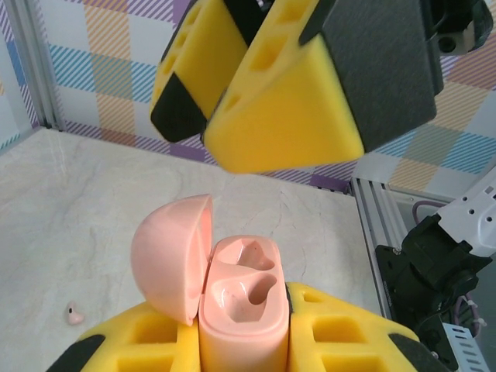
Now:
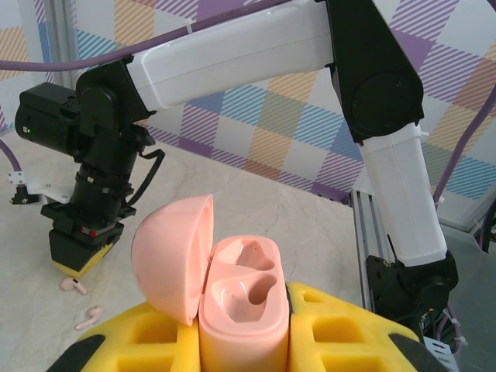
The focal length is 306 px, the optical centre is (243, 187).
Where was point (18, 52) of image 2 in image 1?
out of view
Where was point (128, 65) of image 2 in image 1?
moved
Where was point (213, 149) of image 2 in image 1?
[206, 152]
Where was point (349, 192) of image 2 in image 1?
[348, 180]
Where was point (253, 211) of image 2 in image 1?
[255, 213]
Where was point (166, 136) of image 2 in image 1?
[157, 144]
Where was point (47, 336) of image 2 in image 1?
out of view
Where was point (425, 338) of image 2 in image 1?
[444, 324]
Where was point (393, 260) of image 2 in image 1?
[402, 247]
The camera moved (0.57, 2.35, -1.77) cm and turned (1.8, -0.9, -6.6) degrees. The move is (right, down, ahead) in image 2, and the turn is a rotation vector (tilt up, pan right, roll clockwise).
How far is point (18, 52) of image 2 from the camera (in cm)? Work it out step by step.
Match in image 1: out of view, so can't triangulate
Estimated depth ~ 59.8 cm
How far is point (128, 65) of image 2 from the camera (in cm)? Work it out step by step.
Match in image 1: it moved, so can't triangulate
Estimated depth ~ 27.1 cm
